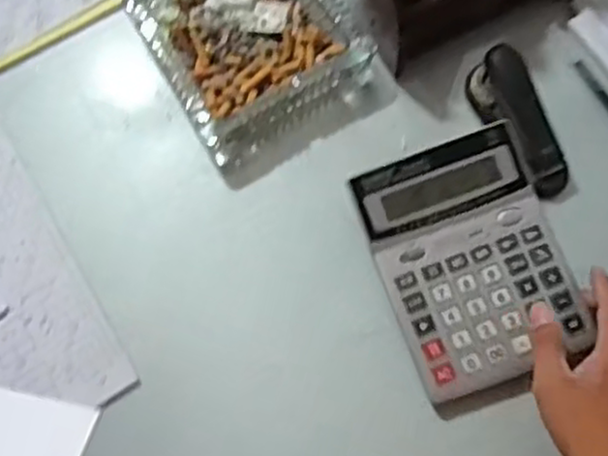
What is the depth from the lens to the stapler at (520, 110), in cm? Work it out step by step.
Edge pixels: (484, 56), (554, 197)
Real size parallel to the image plane: about 14.0 cm
Size in pixels = sqrt((554 - 484)^2 + (197 - 56)^2) = 157 px
Focal length: about 730 px
Depth = focal length * real size / size in pixels = 730 * 14.0 / 157 = 65.1 cm
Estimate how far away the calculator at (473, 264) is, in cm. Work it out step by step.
Edge pixels: (426, 150), (518, 377)
Real size parallel to the image plane: about 20.2 cm
Size in pixels = sqrt((518 - 426)^2 + (377 - 150)^2) = 245 px
Depth = focal length * real size / size in pixels = 730 * 20.2 / 245 = 60.2 cm
